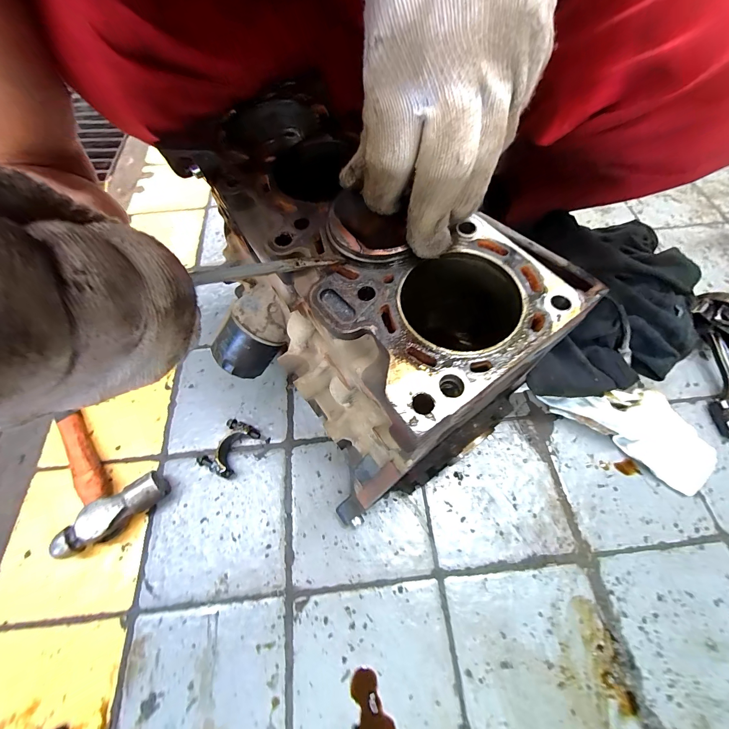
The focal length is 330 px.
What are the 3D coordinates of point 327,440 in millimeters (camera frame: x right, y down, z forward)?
(-46, 94, 405)

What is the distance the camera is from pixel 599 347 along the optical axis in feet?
1.169

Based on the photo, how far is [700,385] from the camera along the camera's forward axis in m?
0.436

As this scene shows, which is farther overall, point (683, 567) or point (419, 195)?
point (683, 567)

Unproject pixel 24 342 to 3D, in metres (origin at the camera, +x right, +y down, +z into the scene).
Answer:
(-0.086, -0.006, 0.083)

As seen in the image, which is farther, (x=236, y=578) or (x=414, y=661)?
(x=236, y=578)

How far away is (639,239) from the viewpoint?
0.388 metres

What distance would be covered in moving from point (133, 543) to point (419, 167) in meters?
0.451

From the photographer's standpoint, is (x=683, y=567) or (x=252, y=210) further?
(x=683, y=567)

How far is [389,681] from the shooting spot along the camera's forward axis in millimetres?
300

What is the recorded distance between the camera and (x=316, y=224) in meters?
0.227

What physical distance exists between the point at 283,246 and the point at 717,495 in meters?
0.526

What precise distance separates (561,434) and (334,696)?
361 mm

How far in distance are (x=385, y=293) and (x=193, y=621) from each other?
367mm

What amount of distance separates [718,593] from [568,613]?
0.509 ft

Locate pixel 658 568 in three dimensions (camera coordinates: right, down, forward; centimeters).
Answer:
(30.3, 21.0, 33.9)

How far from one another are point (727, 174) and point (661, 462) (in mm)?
679

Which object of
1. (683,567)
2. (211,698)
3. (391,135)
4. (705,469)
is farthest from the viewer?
(705,469)

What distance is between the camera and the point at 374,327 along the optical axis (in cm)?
19.0

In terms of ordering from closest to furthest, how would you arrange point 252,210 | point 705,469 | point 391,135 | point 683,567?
1. point 391,135
2. point 252,210
3. point 683,567
4. point 705,469

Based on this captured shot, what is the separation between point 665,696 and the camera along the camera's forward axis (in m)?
0.293

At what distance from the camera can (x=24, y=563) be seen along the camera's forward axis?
13.82 inches

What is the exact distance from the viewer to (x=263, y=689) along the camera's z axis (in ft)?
0.980
